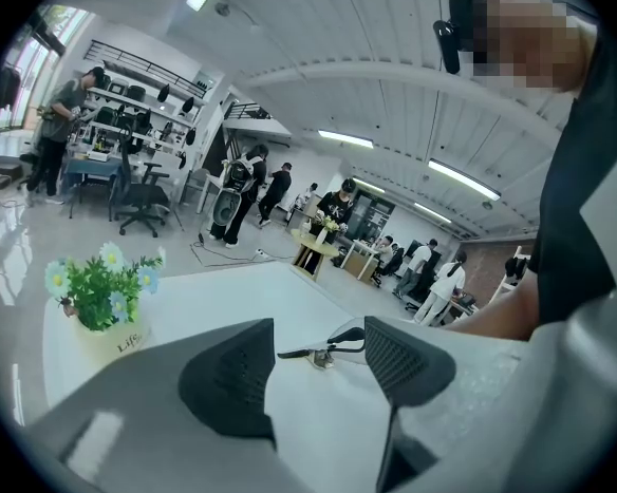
Tell me the distance from the camera to pixel column 296, row 95. A rough figure will do.
Answer:
236cm
Figure out the depth difference between pixel column 356, row 173 and the closer pixel column 346, row 257
A rough figure will do.
Answer:
71cm
Let me know the depth of pixel column 253, row 188. A rough figure will do.
Answer:
199cm
